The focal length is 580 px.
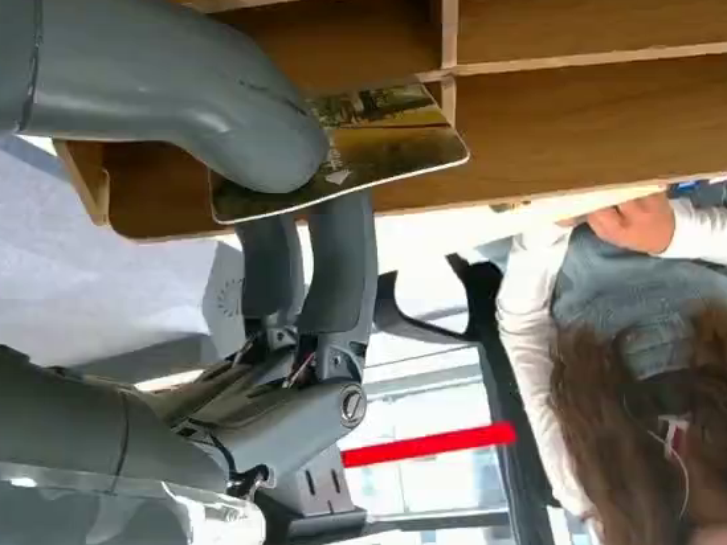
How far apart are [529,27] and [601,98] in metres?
0.04

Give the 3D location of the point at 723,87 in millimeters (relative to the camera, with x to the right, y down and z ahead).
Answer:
(103, -53, 172)

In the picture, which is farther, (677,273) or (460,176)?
(677,273)

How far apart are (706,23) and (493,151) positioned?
58 millimetres

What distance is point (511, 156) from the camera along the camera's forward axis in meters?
0.16

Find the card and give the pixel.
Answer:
[351,152]

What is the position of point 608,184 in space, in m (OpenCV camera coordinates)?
(0.065, -0.024, 0.160)

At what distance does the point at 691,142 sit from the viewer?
0.17 metres

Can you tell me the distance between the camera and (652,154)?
164mm

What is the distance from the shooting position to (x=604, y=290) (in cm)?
81.0

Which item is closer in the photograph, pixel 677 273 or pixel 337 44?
pixel 337 44

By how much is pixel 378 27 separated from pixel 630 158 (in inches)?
3.06

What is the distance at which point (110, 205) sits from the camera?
14.9 cm

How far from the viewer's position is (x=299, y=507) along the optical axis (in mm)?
1051

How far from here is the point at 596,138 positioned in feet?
0.54

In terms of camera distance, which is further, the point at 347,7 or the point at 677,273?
the point at 677,273

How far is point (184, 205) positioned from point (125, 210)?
0.053 ft

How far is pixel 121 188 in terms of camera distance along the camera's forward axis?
150 mm
